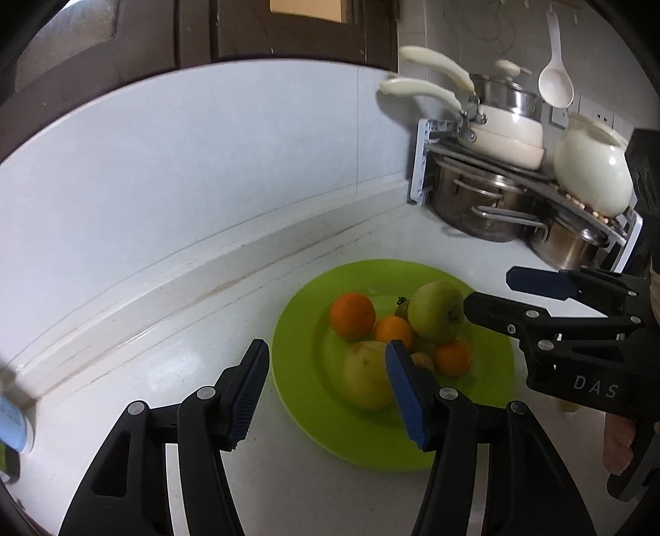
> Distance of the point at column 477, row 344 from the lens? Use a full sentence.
The point at column 477, row 344 is at a depth of 205 millimetres.
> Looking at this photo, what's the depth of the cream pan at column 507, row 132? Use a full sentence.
Measured from the camera, the cream pan at column 507, row 132 is 258 millimetres away.
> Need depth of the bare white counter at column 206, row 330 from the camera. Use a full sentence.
The bare white counter at column 206, row 330 has a depth from the camera of 239 millimetres.
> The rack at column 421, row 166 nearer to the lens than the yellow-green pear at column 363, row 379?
no
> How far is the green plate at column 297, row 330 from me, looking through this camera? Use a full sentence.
In camera coordinates, the green plate at column 297, row 330 has a depth of 219 millimetres.
